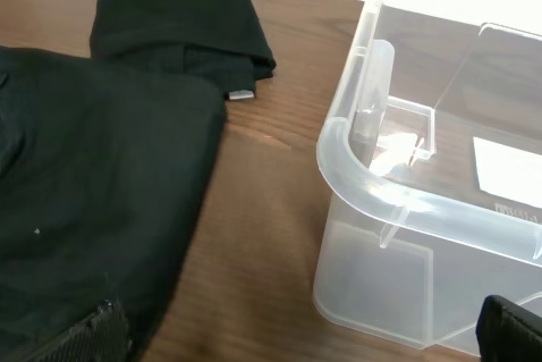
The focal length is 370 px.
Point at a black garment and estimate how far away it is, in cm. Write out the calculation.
Position in the image: (174, 27)
Opposite edges: (91, 37), (263, 37)
Apparent size = 263 − 91 = 172 px
Real size ≈ 15.7 cm
Depth = focal length × real size ÷ apparent size = 370 × 15.7 ÷ 172 = 33.8 cm
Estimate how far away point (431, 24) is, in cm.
32.2
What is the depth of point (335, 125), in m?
0.136
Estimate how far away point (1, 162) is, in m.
0.223
